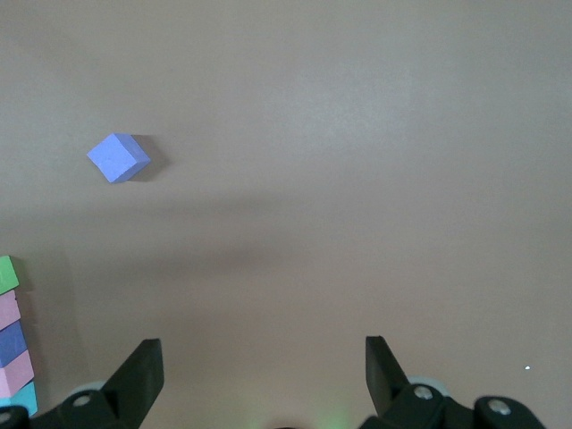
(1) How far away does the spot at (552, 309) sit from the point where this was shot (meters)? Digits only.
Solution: 0.656
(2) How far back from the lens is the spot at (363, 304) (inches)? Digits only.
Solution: 25.9
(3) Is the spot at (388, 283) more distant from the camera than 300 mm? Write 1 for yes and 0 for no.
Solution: 1
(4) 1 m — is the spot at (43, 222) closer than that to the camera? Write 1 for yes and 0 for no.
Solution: 1
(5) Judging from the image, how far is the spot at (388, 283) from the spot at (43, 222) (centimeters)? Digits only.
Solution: 65.3
